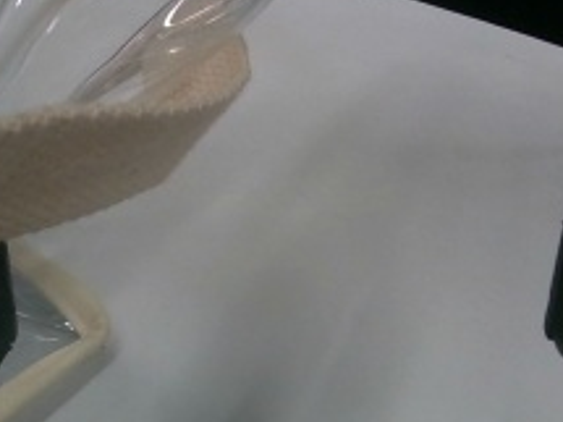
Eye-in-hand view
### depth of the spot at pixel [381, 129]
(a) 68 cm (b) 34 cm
(b)

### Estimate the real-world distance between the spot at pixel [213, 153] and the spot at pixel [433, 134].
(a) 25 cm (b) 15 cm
(b)

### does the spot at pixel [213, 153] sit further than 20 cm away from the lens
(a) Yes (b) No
(a)

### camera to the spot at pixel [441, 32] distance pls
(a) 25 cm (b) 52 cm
(b)

